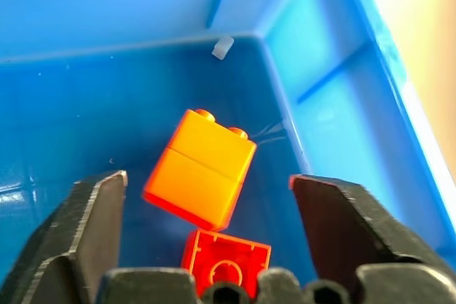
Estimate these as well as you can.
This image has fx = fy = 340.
Q: Quick check: width of the orange toy brick @ (198, 176) (m)?
A: 0.033m
